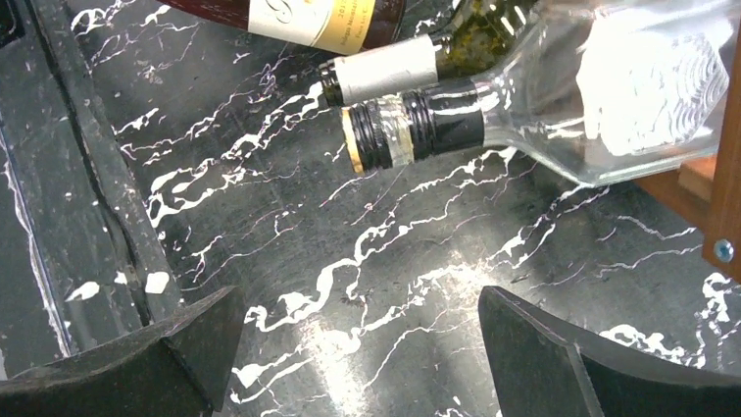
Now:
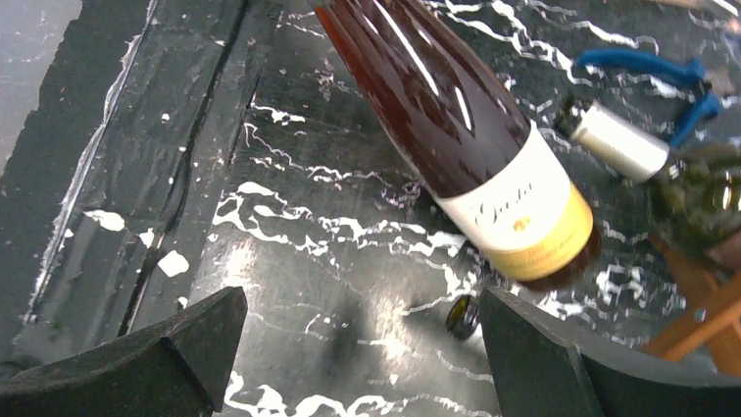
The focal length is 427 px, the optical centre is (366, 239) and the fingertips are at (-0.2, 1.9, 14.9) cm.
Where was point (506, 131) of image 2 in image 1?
out of view
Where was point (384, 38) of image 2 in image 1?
out of view
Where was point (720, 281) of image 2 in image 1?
out of view
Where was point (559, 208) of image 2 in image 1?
out of view
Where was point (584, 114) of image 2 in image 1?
out of view
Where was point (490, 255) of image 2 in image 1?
[325, 39]
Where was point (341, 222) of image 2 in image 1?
[238, 144]
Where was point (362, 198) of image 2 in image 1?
[238, 117]
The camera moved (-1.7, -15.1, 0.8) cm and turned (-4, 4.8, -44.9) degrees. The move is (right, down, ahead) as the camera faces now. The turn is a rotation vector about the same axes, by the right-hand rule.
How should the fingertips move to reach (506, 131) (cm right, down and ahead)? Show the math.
Match in image 1: out of view, so can't triangulate
Estimated depth: about 22.6 cm
Right of the camera = (x - centre x) * depth / focal length = (506 - 366) * 22.6 / 427 = 7.4 cm
Down from the camera = (y - centre y) * depth / focal length = (131 - 239) * 22.6 / 427 = -5.7 cm
Offset = (right, down, depth) - fingertips = (7.4, -5.7, 22.6) - (-0.2, 1.9, 14.9) = (7.6, -7.6, 7.7) cm
Would the fingertips close on that exact spot? no
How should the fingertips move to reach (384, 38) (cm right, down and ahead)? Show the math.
Match in image 1: out of view, so can't triangulate
Estimated depth: about 21.4 cm
Right of the camera = (x - centre x) * depth / focal length = (384 - 366) * 21.4 / 427 = 0.9 cm
Down from the camera = (y - centre y) * depth / focal length = (38 - 239) * 21.4 / 427 = -10.1 cm
Offset = (right, down, depth) - fingertips = (0.9, -10.1, 21.4) - (-0.2, 1.9, 14.9) = (1.1, -12.0, 6.5) cm
Would the fingertips close on that exact spot? no
